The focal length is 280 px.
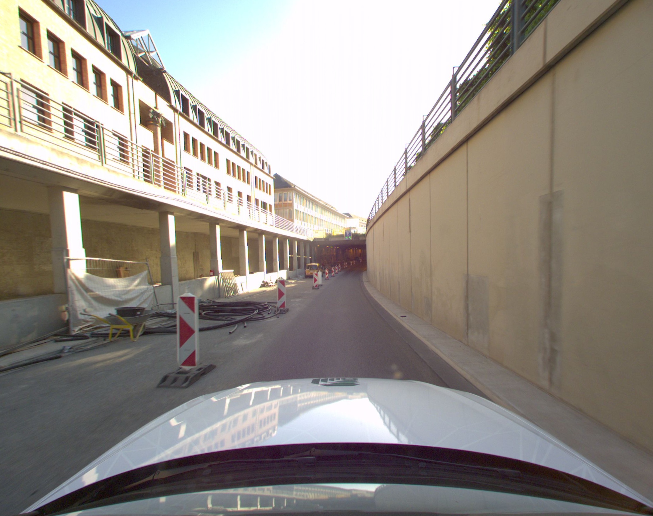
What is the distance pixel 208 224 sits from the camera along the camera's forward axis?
17.2 m

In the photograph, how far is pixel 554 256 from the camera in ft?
10.0

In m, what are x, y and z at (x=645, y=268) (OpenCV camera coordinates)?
(2.45, 0.09, 2.14)

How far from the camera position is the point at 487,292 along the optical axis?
4.45 m

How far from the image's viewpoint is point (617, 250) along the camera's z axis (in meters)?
2.35

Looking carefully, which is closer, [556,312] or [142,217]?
[556,312]

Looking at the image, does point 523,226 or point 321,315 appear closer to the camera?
point 523,226

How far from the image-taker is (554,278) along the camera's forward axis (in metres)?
3.05

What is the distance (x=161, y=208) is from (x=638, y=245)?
472 inches

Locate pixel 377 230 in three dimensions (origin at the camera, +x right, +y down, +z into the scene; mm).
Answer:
(3296, -1709, 18500)

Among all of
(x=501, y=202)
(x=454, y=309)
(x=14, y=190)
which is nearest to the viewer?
(x=501, y=202)

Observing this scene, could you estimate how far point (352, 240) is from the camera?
45.4 meters

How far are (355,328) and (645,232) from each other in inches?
230

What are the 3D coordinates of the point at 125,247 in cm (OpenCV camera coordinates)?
(-1057, -52, 1521)

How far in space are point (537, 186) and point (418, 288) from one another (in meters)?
5.34

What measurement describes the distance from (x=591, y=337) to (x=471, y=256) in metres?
2.53

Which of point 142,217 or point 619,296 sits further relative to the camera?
point 142,217

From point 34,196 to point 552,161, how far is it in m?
12.0

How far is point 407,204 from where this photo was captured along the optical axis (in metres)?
9.51

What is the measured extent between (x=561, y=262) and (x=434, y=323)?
14.1 feet

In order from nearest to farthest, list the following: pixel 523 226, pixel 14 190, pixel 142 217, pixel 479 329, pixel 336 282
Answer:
pixel 523 226 → pixel 479 329 → pixel 14 190 → pixel 142 217 → pixel 336 282

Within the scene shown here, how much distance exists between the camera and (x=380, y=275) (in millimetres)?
17123

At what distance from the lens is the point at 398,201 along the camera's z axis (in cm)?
1090
